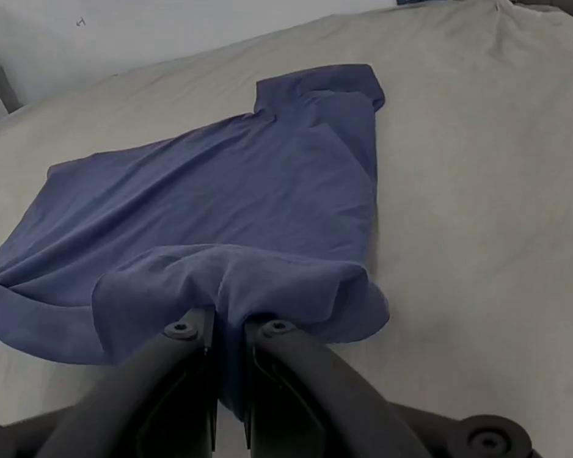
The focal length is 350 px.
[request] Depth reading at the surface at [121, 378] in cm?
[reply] 6.8
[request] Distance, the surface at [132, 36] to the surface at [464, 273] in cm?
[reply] 133.8
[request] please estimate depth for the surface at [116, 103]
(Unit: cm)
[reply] 82.6
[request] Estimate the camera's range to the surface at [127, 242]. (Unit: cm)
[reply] 36.4
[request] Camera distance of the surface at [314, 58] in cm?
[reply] 70.0
